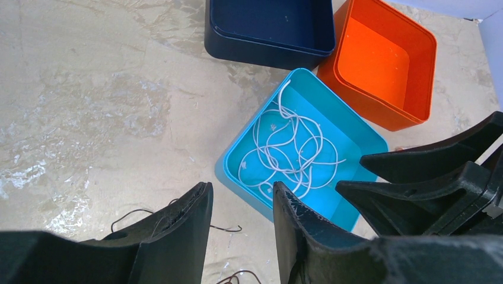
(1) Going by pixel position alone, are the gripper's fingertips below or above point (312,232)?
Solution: Above
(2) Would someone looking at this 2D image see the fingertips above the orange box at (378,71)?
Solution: No
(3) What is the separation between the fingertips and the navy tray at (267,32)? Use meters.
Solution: Approximately 0.331 meters
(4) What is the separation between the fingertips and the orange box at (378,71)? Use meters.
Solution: Approximately 0.430 meters
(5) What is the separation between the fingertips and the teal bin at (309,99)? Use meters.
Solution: Approximately 0.280 meters
